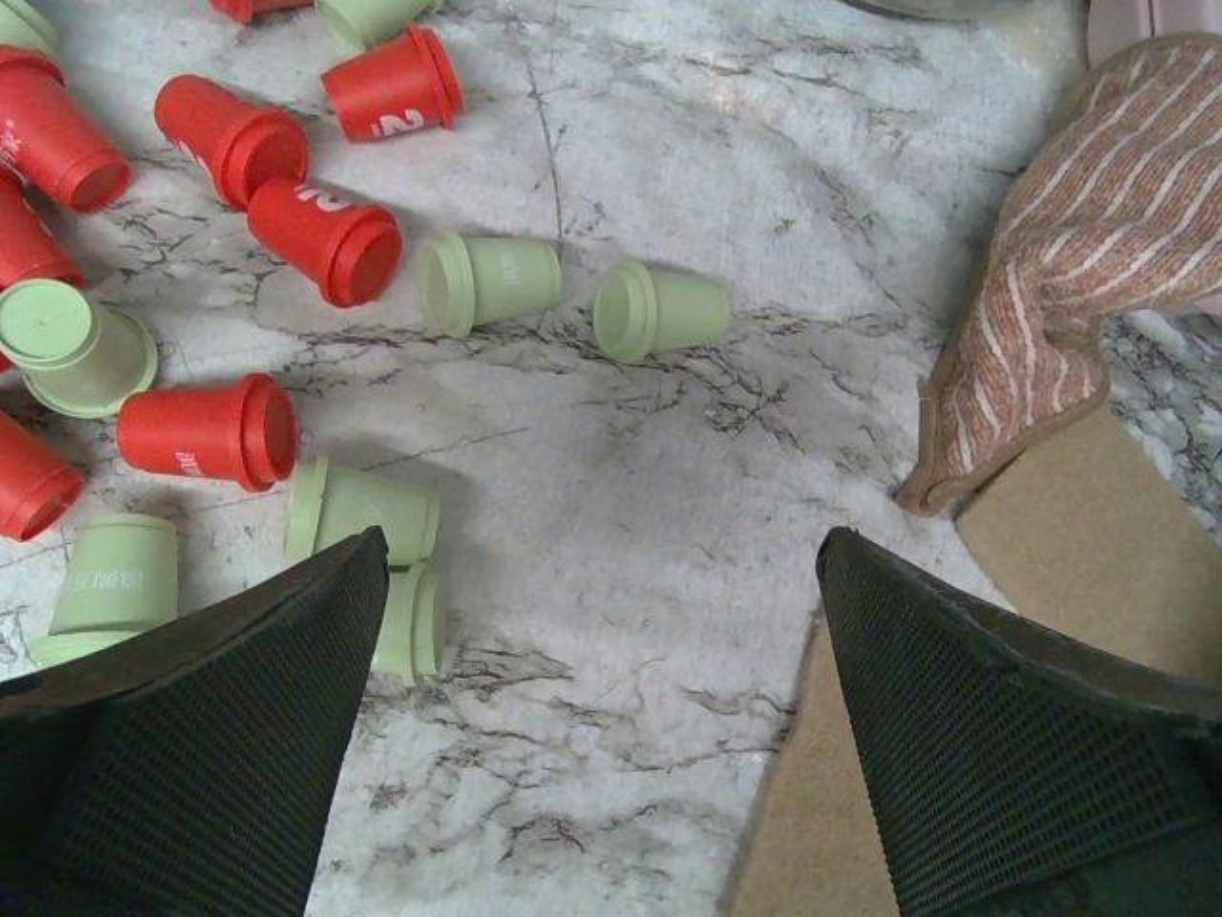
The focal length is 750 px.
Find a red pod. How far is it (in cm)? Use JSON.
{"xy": [243, 142], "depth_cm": 23.6}
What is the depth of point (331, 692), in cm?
11.9
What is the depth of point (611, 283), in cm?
26.7
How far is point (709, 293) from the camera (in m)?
0.273
